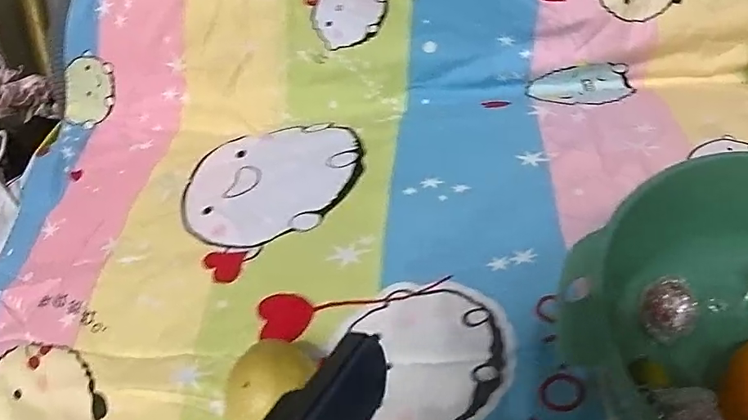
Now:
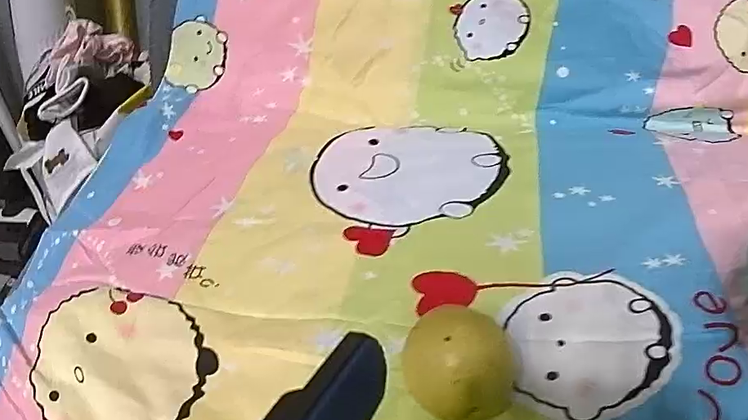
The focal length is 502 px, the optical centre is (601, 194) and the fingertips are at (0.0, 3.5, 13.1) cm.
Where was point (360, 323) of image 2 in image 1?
[210, 358]
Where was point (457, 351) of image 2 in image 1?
[261, 396]
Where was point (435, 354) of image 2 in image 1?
[243, 398]
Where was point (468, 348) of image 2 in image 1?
[266, 393]
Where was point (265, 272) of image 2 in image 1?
[140, 311]
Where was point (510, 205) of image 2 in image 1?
[358, 209]
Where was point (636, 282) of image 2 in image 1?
[475, 289]
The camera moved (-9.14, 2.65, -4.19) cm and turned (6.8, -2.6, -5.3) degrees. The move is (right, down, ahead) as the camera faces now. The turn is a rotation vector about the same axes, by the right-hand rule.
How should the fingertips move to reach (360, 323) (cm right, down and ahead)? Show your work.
Same point in image 1: (210, 358)
Lens distortion: too large to triangulate
Estimated depth ≈ 26.0 cm
Right of the camera ≈ -14.0 cm
Down from the camera ≈ 7.5 cm
From the fingertips = (right, down, depth) − fingertips = (-14.0, 7.5, 26.0) − (0.0, 3.5, 13.1) = (-14.0, 4.0, 12.9) cm
Between the fingers? no
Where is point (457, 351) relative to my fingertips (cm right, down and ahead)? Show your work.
Same point in image 1: (261, 396)
Lens distortion: too large to triangulate
Estimated depth ≈ 20.8 cm
Right of the camera ≈ -6.4 cm
Down from the camera ≈ 7.0 cm
From the fingertips = (right, down, depth) − fingertips = (-6.4, 7.0, 20.8) − (0.0, 3.5, 13.1) = (-6.4, 3.5, 7.7) cm
Between the fingers? no
